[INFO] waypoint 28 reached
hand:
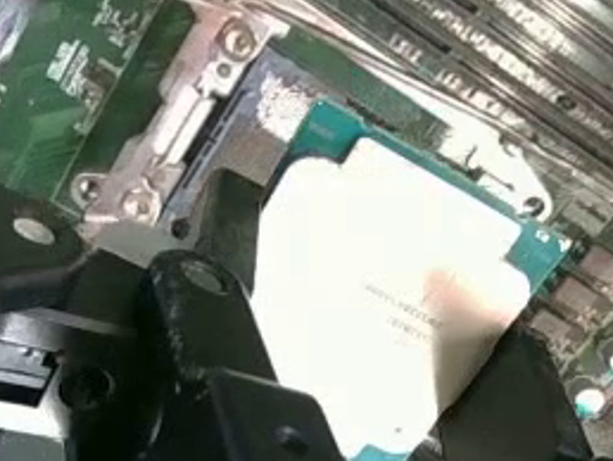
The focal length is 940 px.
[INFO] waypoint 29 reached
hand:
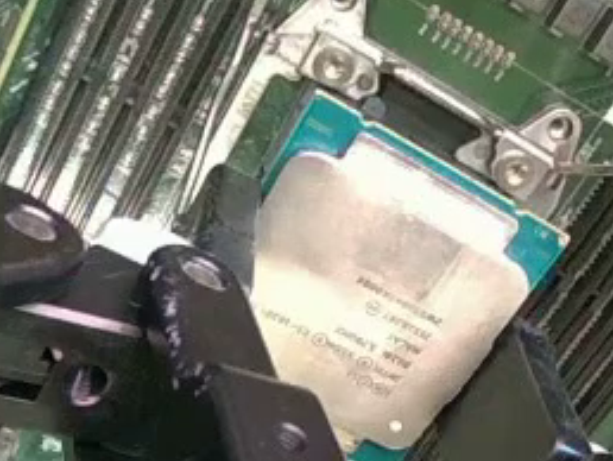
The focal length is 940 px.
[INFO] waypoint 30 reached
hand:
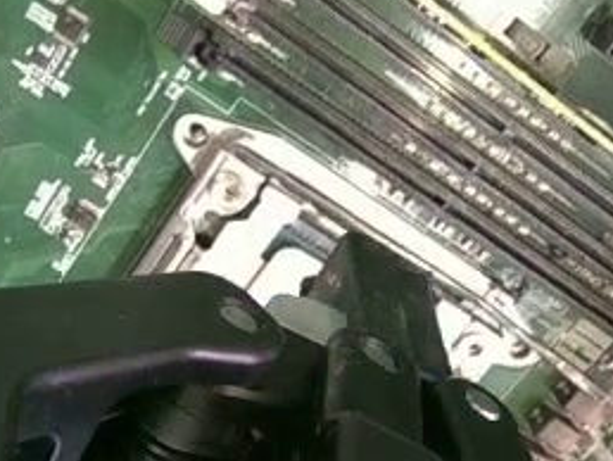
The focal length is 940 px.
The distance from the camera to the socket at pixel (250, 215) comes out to 21 centimeters.
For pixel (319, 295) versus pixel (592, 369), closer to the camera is pixel (319, 295).
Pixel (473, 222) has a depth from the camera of 22 centimeters.
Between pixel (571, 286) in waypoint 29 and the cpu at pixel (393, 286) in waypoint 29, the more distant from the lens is pixel (571, 286) in waypoint 29.
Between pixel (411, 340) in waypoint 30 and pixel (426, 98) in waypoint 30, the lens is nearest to pixel (411, 340) in waypoint 30.
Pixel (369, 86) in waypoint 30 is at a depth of 20 centimeters.
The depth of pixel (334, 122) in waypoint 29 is 14 centimeters.
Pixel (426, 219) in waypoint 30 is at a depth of 22 centimeters.
